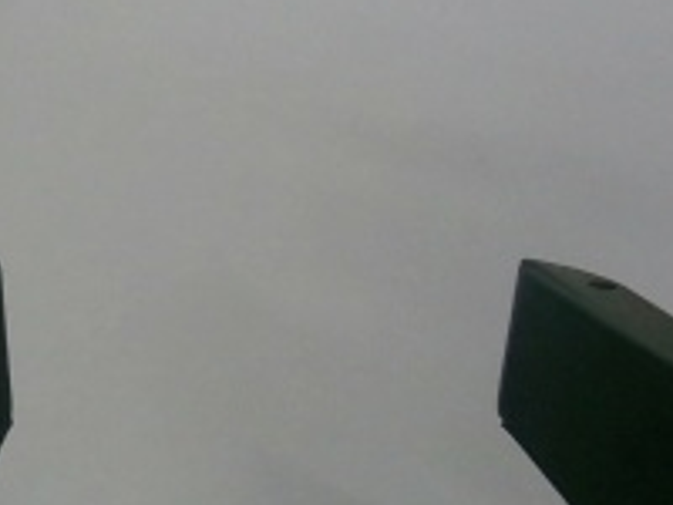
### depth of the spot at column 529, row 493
The camera is 17 cm from the spot at column 529, row 493.

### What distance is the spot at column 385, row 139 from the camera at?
23 cm from the camera.

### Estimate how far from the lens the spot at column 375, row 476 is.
17 cm from the camera.

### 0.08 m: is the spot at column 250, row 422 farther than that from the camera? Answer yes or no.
yes

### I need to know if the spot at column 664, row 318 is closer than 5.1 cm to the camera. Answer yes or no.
no

